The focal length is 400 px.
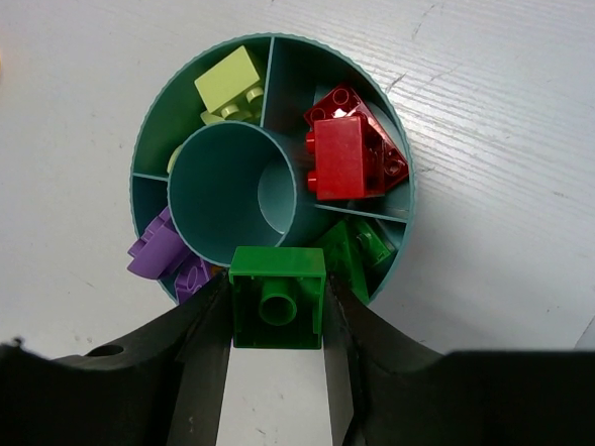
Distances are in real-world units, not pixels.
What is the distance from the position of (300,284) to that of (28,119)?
0.360 metres

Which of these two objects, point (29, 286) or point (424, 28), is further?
point (29, 286)

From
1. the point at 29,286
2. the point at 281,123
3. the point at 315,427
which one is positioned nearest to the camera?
the point at 281,123

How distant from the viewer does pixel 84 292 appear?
359mm

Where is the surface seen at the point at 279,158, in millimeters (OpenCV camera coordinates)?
(-12, -41, 253)

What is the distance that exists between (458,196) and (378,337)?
187 mm

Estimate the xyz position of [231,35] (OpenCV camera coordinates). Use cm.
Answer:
(-4.8, -13.7, 29.1)

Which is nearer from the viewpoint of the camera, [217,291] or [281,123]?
[217,291]

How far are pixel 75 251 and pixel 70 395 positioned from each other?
0.362m

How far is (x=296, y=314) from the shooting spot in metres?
0.137

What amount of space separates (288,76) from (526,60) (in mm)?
142

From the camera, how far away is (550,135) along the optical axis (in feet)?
0.752

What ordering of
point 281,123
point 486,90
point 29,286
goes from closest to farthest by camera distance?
point 281,123, point 486,90, point 29,286

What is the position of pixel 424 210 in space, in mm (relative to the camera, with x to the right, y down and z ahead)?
(82, -8, 255)

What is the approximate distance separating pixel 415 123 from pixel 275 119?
0.104 m

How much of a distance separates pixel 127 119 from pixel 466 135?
0.260m

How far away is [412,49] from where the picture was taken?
9.88 inches

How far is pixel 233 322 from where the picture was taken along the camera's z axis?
133mm

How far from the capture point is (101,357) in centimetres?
6.7

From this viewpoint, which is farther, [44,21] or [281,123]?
[44,21]

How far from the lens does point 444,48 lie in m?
0.245

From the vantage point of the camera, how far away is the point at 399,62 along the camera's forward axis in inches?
10.01

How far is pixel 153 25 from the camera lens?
31.3 centimetres
